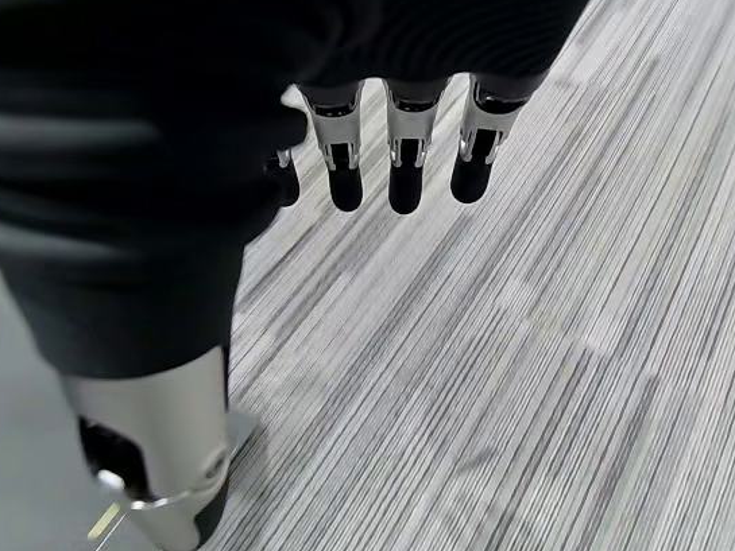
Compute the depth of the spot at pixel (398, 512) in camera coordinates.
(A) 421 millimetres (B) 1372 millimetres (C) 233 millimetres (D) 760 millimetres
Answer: A
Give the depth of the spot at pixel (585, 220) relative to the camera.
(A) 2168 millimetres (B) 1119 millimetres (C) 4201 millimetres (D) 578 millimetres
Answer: D
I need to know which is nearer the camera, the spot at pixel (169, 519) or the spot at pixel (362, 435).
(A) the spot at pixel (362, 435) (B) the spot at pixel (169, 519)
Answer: B
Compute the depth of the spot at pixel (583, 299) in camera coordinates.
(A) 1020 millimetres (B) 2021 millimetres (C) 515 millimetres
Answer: C
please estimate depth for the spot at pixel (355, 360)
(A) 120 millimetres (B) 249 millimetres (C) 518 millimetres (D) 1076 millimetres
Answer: C
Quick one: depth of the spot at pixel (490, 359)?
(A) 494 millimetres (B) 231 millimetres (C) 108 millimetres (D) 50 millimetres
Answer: A
